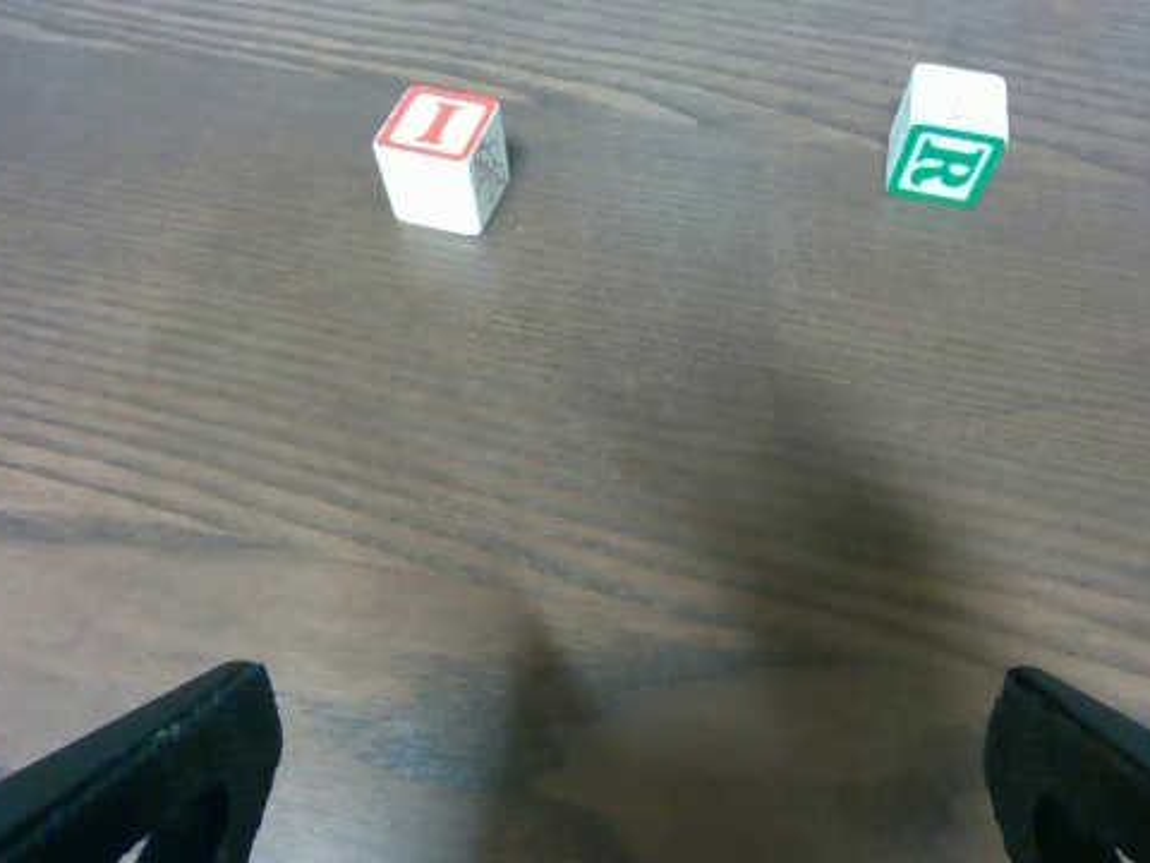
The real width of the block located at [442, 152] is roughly 4.3 centimeters.
